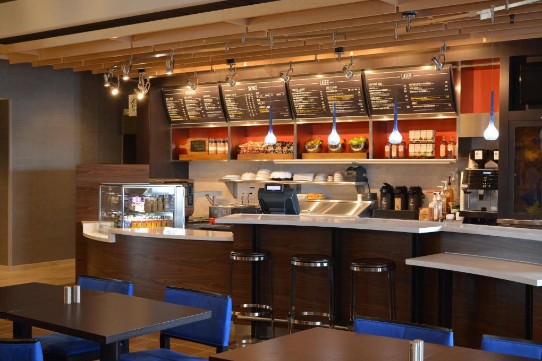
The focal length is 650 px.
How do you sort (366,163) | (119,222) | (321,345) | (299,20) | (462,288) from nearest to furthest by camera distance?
(321,345), (462,288), (299,20), (119,222), (366,163)

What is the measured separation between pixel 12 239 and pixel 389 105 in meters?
5.18

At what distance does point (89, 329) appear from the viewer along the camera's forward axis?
2.60 m

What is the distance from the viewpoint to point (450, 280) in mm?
4082

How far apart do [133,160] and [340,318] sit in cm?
603

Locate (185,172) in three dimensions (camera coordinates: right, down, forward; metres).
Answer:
(-1.23, -0.12, 9.33)

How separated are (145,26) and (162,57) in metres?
1.41

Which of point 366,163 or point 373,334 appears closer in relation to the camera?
point 373,334

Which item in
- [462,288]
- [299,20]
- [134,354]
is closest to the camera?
[134,354]

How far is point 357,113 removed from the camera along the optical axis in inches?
290

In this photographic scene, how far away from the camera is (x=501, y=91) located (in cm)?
637

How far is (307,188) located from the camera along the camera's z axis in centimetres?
819

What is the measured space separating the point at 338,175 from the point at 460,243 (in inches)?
131

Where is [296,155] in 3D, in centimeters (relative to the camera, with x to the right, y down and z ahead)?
(31, -31, 783)

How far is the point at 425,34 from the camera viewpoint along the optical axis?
228 inches

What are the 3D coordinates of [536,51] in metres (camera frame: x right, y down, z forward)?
(2.55, -1.24, 6.21)

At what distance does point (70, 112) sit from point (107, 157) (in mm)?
918

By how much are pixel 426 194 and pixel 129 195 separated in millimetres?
3266

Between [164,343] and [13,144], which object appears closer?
[164,343]

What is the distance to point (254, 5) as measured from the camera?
5054 mm

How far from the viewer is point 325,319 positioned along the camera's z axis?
490 centimetres

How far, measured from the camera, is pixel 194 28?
590 centimetres

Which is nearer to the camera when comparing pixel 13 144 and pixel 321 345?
pixel 321 345
